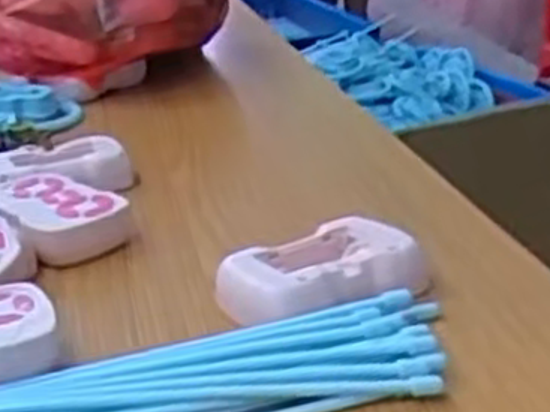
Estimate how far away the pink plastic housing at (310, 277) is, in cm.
45.3
